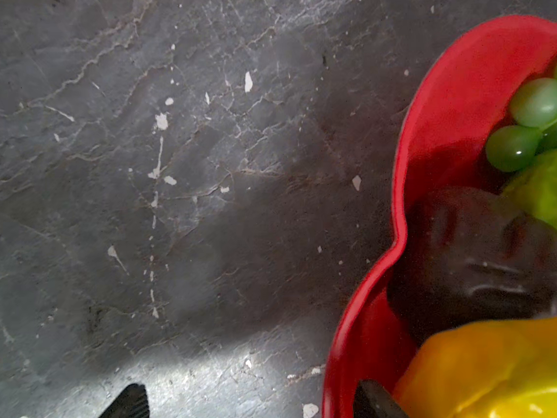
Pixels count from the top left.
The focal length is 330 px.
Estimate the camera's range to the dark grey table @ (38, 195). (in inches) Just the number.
4.2
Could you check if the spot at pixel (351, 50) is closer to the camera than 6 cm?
no
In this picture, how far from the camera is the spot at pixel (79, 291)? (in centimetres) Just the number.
11.2
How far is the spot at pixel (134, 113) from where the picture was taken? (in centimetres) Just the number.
11.8
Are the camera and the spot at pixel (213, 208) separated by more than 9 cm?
yes
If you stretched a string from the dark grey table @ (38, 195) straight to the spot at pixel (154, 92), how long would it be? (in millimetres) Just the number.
53
